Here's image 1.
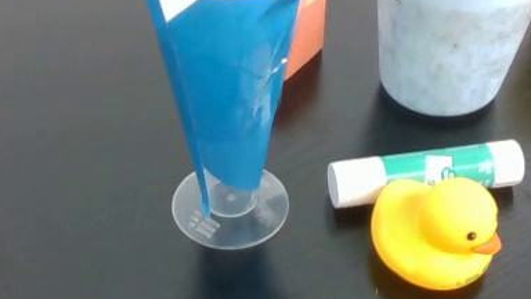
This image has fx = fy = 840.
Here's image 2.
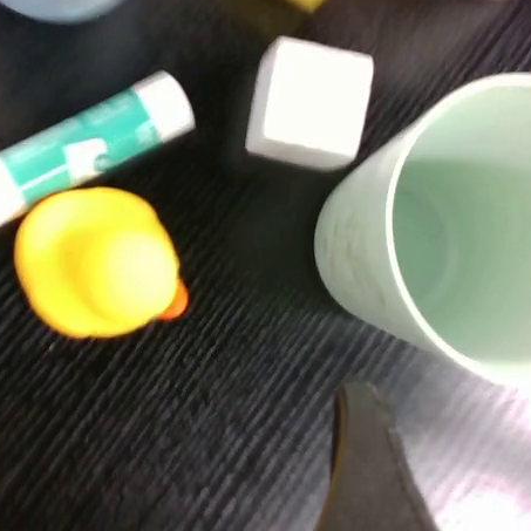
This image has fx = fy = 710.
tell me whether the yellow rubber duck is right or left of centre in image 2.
left

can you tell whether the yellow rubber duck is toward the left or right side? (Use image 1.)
right

